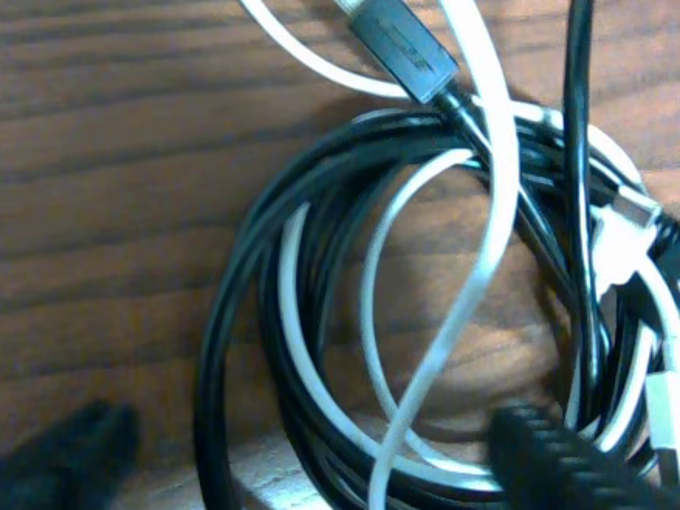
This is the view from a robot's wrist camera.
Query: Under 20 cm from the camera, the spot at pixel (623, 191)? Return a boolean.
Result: True
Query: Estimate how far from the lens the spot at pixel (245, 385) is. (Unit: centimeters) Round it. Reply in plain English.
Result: The spot at pixel (245, 385) has a depth from the camera of 11 cm.
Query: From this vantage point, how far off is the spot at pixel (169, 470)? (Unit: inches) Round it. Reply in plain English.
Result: In this image, the depth of the spot at pixel (169, 470) is roughly 4 in.
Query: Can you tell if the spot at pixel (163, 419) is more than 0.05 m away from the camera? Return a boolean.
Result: True
